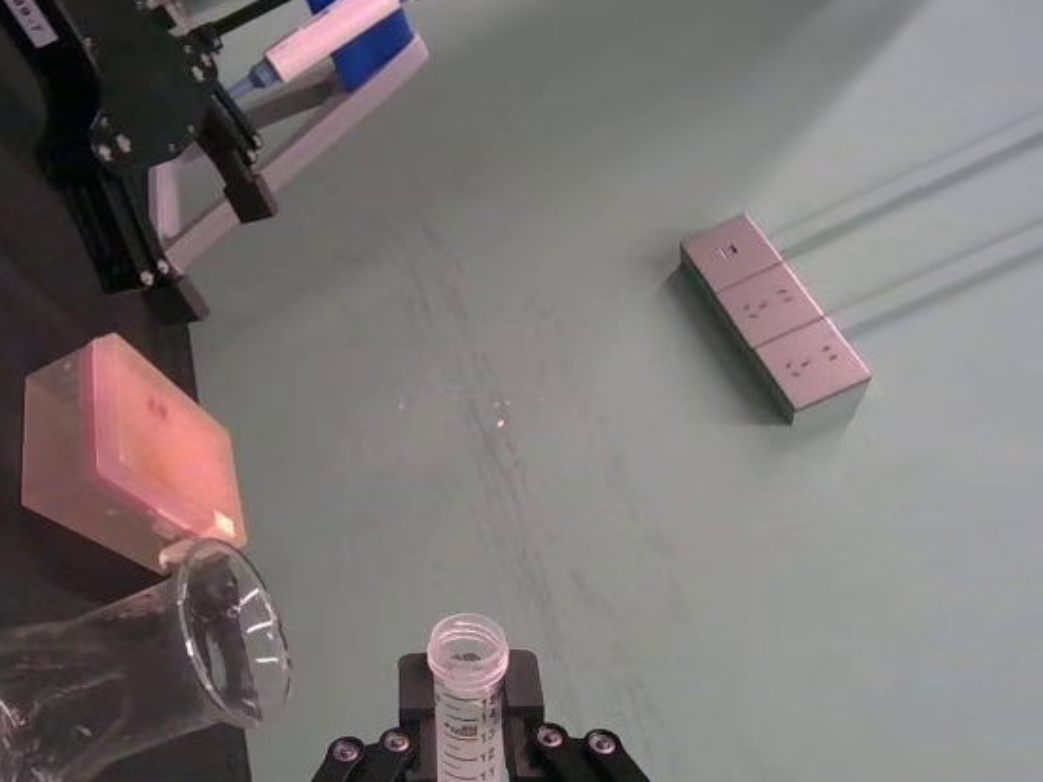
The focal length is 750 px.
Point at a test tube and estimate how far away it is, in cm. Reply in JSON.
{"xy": [468, 648], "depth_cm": 15.4}
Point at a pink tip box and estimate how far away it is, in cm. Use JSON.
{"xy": [127, 461], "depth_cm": 34.9}
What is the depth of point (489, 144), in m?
1.081
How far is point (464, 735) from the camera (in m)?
0.148
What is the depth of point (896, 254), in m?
0.825
